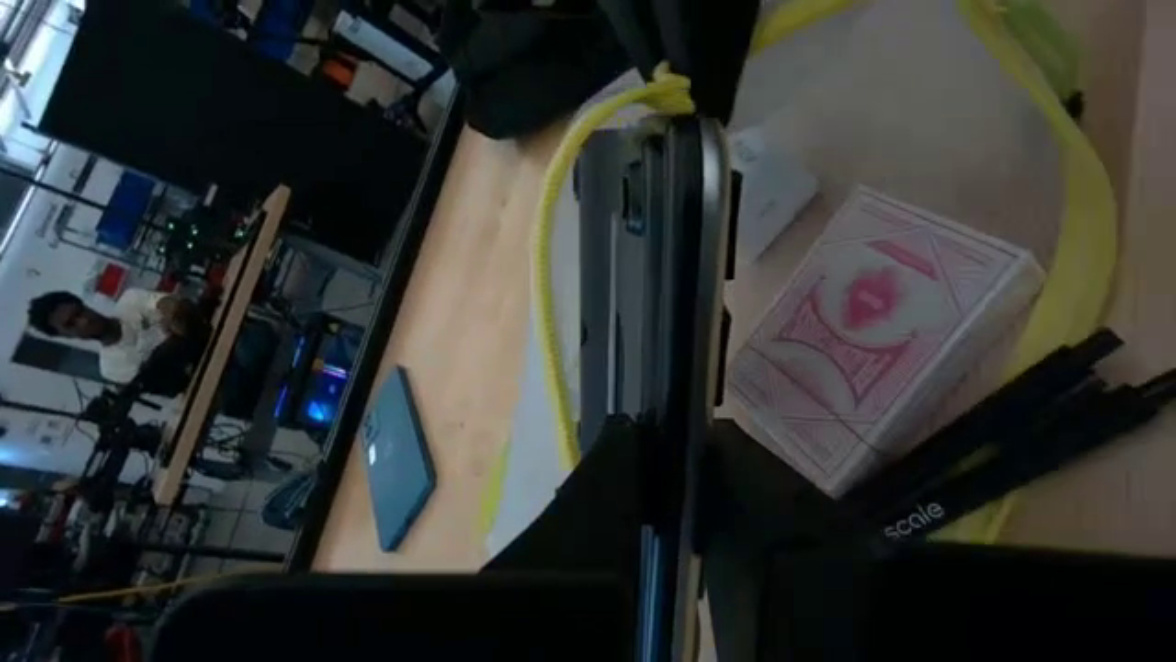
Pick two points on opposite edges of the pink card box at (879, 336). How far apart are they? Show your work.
Real size ~ 7.2 cm
Edges: (795, 270), (948, 390)
Size in the image = sqrt((948 - 795)**2 + (390 - 270)**2) = 194 px
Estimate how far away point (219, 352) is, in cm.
224.2
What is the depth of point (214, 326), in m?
2.35
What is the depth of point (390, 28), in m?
3.32
